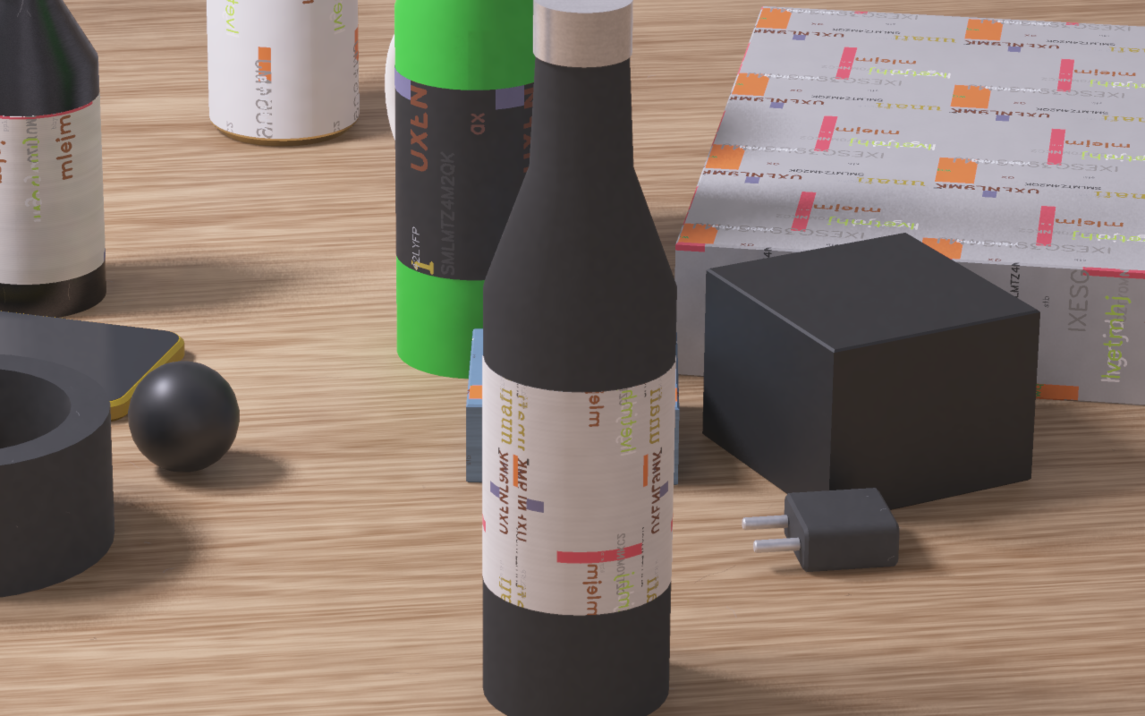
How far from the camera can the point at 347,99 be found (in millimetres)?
1841

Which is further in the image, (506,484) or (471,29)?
(471,29)

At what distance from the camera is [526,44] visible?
154.9 cm

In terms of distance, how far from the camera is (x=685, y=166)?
5.961 feet

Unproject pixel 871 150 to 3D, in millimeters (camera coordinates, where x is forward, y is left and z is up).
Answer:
(1674, -119, 82)

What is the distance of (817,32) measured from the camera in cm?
181.7

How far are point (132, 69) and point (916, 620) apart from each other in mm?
659

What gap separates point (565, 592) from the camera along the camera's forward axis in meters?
1.30

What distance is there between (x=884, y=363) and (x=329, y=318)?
279 mm

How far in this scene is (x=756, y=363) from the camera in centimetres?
149.6

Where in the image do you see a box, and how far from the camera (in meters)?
[870,371], 1.456 meters

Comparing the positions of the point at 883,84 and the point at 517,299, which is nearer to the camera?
the point at 517,299

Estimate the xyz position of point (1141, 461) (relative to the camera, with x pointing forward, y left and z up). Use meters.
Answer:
(1.524, -0.207, -0.037)

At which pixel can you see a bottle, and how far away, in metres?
(579, 397), 1.280 metres

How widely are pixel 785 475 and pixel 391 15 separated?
0.58m

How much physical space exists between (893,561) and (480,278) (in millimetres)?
225

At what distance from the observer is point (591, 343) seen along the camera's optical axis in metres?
1.27

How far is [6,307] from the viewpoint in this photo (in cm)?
164.1

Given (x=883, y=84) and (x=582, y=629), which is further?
(x=883, y=84)
